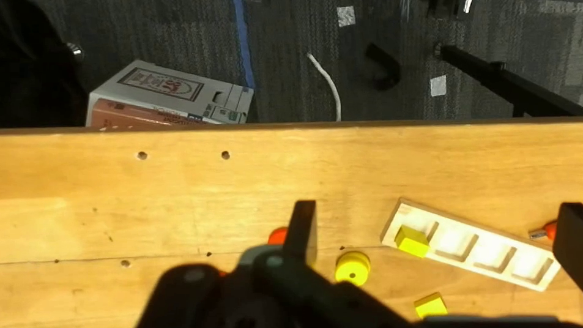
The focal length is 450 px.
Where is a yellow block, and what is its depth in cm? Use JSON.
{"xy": [413, 242], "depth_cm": 47.0}
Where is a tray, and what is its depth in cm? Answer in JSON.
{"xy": [413, 216], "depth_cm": 48.4}
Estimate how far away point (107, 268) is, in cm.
49.4
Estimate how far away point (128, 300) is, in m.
0.512
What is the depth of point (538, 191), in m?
0.490
